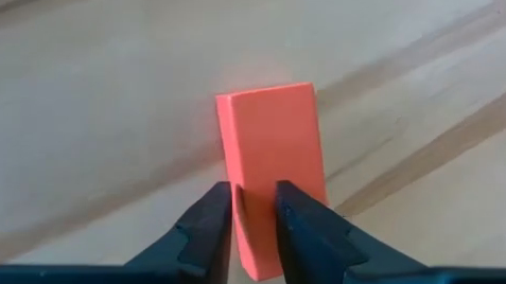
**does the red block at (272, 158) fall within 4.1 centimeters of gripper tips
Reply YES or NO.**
YES

